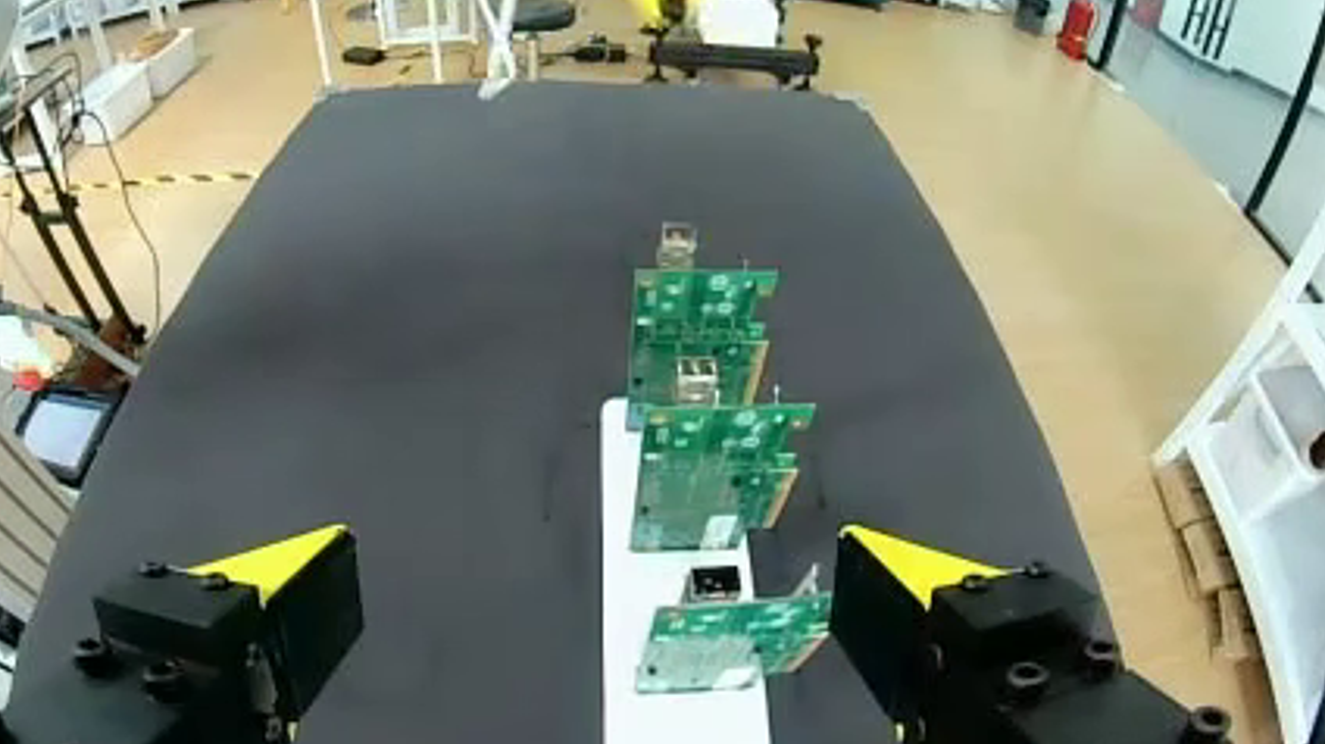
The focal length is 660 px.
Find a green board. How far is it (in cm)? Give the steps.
Position in the image: (720, 467)
Edges: (639, 476), (795, 476)
Apparent size = 795 − 639 = 156 px
True size ≈ 6.7 cm
Depth = focal length × true size / apparent size = 660 × 6.7 / 156 = 28.3 cm
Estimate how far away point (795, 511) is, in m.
0.369
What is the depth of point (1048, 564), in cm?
33.0
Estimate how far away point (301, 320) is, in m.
0.466
